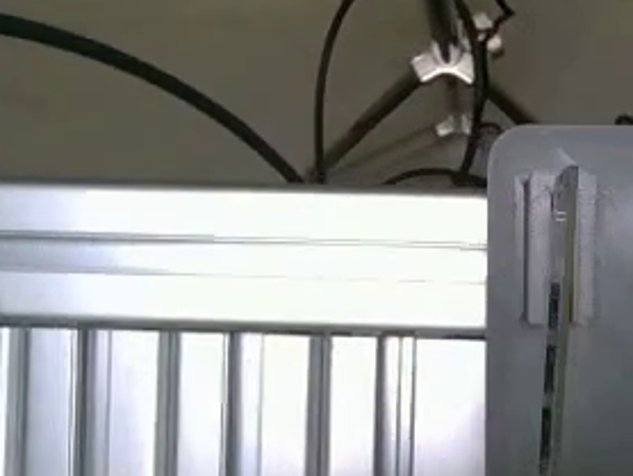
Q1. Depth estimate for the point at (406, 26), please.
(a) 29.5 in (b) 43.4 in (c) 63.7 in (d) 20.1 in
A1. (b) 43.4 in

Q2. In three-dimensional space, how far apart are the point at (533, 67) and the point at (251, 463)?
(a) 36.2 in (b) 9.0 in (c) 18.1 in
A2. (a) 36.2 in

Q3. closer to camera: the point at (235, 278) or the point at (26, 92)?
(a) the point at (235, 278) (b) the point at (26, 92)
A3. (a) the point at (235, 278)

Q4. Compared with the point at (561, 55), is the point at (251, 463) closer to the camera?
(a) Yes (b) No
A4. (a) Yes

Q5. what is distance of the point at (533, 67) to the camera
(a) 25.0 in (b) 42.2 in
A5. (b) 42.2 in

Q6. quick q: the point at (445, 203) under 23 in from the cam?
(a) Yes (b) No
A6. (a) Yes

Q7. How far is the point at (26, 92) away from the point at (406, 26)?
(a) 9.4 in (b) 37.8 in (c) 18.8 in (d) 4.7 in
A7. (c) 18.8 in

